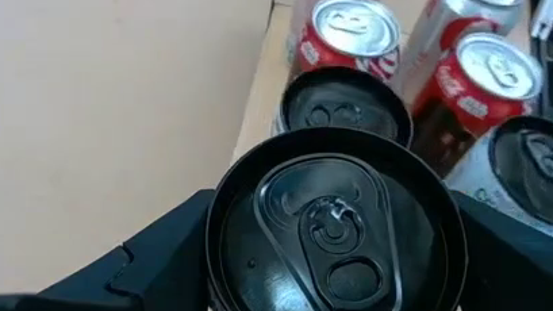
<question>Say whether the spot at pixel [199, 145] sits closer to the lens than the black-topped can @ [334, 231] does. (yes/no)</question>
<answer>no</answer>
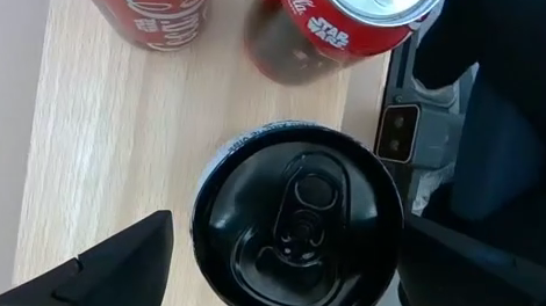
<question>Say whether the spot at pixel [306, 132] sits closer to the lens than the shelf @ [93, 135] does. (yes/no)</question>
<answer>yes</answer>
